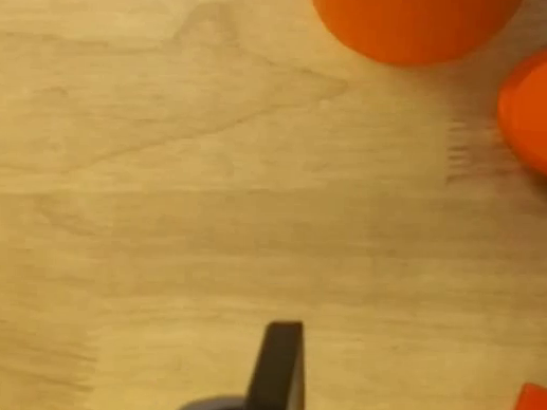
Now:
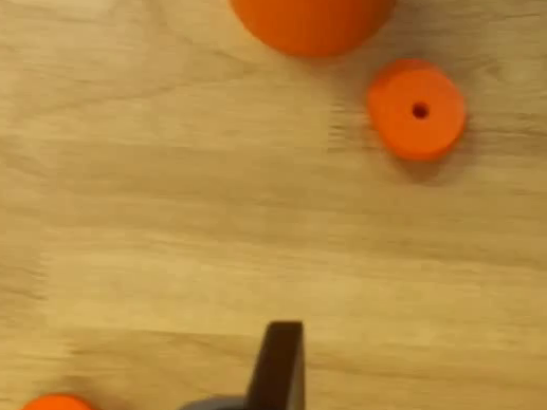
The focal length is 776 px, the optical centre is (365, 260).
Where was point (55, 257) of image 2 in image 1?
[105, 336]
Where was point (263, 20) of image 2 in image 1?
[355, 19]
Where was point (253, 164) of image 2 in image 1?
[350, 203]
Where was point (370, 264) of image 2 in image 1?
[515, 327]
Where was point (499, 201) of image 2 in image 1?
out of view
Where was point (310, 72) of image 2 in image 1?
[419, 83]
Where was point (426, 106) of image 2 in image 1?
out of view
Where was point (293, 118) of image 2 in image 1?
[400, 142]
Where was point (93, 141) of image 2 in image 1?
[153, 189]
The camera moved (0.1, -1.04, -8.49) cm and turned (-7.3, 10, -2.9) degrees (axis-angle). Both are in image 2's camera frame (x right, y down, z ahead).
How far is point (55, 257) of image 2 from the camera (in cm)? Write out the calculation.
Match in image 1: (105, 336)
Lens distortion: small
With the camera's turn undone = (105, 336) rotated by (7.3, -10, 2.9) degrees = (-57, 221)
Parallax in x = -57 − 55 = -112 px
Pixels from centre = -57 − 365 = -422 px
Depth = (focal length × move right − pixels from centre × move ahead) ÷ parallax = (776 × 0.1 − (-422) × (-8.49)) ÷ (-112) = (77.6 − 3582.78) ÷ (-112) = -3505.18 ÷ (-112) = 31.3 cm
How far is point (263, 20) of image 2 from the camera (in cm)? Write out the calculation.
Match in image 1: (355, 19)
Lens distortion: small
With the camera's turn undone = (355, 19) rotated by (7.3, -10, 2.9) degrees = (230, -104)
Parallax in y = -104 − 20 = -124 px
Pixels from centre = -104 − 260 = -364 px
Depth = (focal length × move down − pixels from centre × move ahead) ÷ parallax = (776 × (-1.04) − (-364) × (-8.49)) ÷ (-124) = (-807.04 − 3090.36) ÷ (-124) = -3897.4 ÷ (-124) = 31.4 cm
